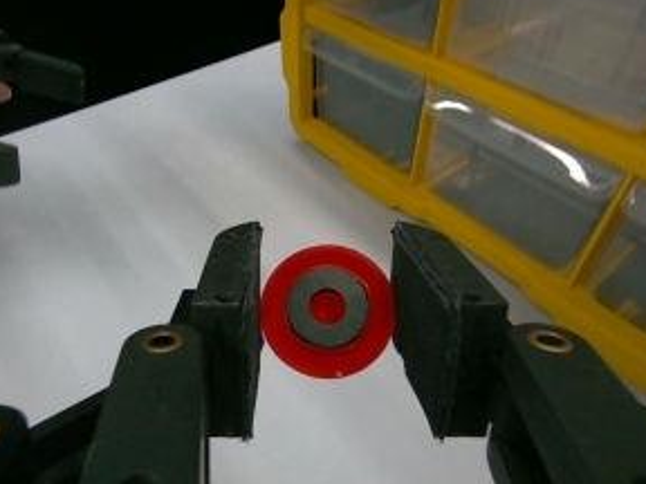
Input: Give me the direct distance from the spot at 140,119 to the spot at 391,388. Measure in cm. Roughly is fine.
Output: Approximately 35 centimeters
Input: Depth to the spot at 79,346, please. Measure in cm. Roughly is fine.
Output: Approximately 28 centimeters
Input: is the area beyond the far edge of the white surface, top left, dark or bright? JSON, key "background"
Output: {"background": "dark"}
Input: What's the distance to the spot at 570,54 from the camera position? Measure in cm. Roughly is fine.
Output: Approximately 23 centimeters
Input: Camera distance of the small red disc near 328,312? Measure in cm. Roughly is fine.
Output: Approximately 9 centimeters
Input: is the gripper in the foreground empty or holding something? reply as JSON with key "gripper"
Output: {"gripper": "holding something"}
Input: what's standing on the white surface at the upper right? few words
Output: yellow-framed organizer with clear drawers
